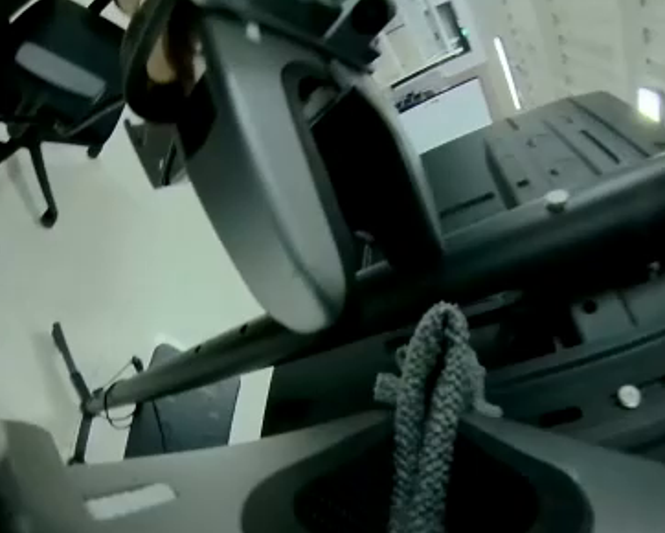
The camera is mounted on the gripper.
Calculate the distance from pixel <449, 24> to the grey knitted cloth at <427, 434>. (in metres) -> Roughly 5.243 metres
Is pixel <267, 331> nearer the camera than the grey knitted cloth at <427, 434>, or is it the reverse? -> The grey knitted cloth at <427, 434>
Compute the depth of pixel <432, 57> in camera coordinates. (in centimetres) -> Roughly 368.1 centimetres
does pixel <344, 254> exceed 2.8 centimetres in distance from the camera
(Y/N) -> Y
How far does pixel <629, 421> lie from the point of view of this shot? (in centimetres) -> Roughly 7.2 centimetres
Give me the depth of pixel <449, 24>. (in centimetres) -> Roughly 327.8 centimetres
